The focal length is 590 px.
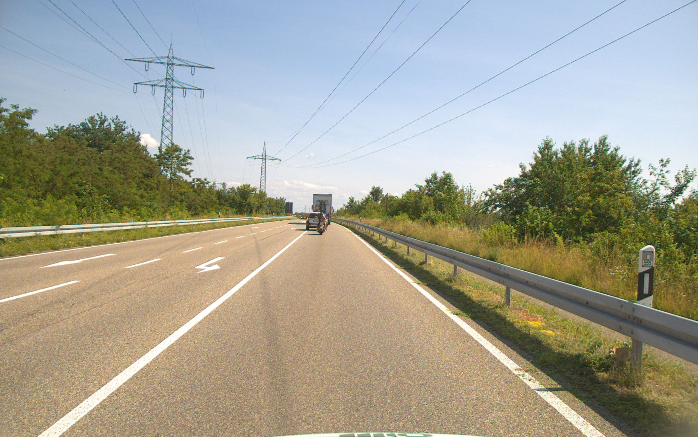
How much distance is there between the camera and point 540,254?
56.8 ft

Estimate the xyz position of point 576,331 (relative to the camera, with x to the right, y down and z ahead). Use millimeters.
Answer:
(3059, 1527, 8104)

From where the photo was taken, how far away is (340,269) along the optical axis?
16.2 meters

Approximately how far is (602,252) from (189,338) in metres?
11.4

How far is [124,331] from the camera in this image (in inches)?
291

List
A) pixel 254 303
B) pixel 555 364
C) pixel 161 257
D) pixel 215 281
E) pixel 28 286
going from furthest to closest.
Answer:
1. pixel 161 257
2. pixel 215 281
3. pixel 28 286
4. pixel 254 303
5. pixel 555 364

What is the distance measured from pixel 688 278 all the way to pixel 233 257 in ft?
43.9

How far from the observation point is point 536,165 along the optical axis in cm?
4159

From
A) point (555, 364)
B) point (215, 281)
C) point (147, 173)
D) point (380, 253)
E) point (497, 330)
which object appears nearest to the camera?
point (555, 364)

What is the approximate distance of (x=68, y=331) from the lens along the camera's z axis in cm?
734

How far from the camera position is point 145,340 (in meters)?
6.99

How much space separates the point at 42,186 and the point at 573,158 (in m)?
36.9

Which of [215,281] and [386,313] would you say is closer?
[386,313]

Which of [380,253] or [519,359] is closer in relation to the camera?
[519,359]

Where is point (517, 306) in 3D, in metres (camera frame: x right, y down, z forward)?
(2.61, 1.39, 9.40)

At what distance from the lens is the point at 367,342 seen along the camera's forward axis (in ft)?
22.9

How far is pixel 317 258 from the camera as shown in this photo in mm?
20033

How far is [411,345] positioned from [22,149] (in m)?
37.2

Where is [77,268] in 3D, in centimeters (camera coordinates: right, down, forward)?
(-700, 129, 1483)

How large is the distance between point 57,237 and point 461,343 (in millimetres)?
19325

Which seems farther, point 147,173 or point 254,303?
point 147,173

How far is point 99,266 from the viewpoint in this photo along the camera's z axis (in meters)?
15.4

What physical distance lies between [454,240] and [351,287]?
56.6 feet
